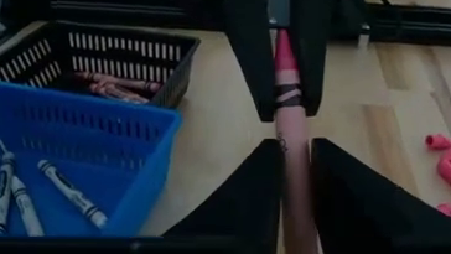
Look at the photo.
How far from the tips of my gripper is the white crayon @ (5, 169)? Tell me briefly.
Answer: Around 26.1 cm to the white crayon @ (5, 169).
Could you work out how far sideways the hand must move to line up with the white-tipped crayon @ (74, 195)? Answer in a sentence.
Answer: It comes to 13.4 cm left.
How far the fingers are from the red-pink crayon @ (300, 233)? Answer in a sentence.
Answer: It measures 2.1 cm.
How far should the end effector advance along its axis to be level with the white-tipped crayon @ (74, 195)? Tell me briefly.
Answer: 12.8 cm more.
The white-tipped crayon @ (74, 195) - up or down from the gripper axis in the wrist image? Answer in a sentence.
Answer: Nudge it down.
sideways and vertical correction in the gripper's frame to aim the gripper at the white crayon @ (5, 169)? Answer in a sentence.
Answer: Shift 19.1 cm left and 10.0 cm down.
